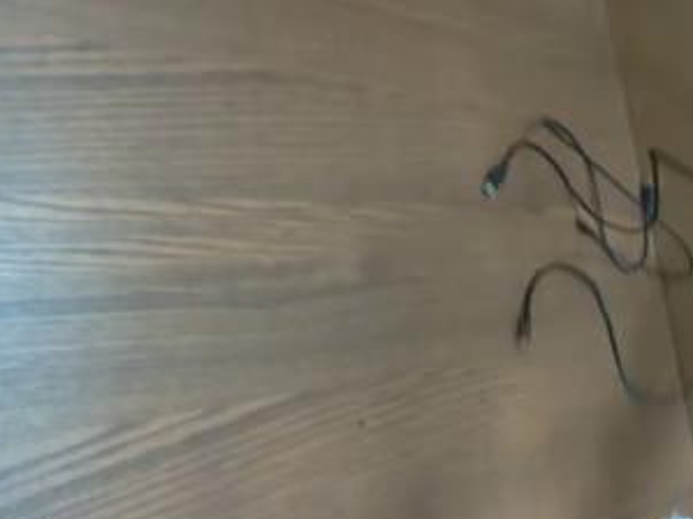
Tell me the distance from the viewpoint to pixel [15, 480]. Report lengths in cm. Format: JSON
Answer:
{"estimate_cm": 47.1}
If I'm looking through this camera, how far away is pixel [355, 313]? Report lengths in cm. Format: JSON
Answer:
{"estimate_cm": 67.9}
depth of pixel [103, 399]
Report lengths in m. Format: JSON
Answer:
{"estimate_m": 0.519}
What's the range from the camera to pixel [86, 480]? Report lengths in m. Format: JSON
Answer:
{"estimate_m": 0.500}
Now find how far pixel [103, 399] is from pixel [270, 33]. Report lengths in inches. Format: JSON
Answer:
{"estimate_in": 14.1}
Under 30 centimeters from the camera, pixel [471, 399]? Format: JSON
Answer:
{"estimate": false}
